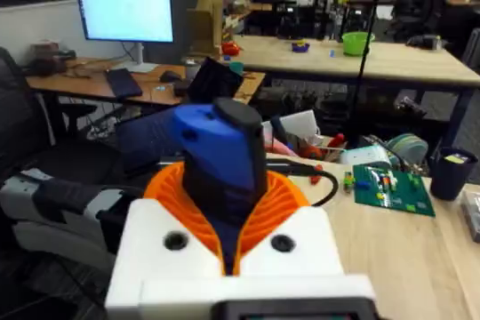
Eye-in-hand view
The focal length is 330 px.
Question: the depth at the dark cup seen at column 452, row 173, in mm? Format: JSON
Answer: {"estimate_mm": 704}

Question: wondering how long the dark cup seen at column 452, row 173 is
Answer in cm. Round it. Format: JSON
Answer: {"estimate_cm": 12}

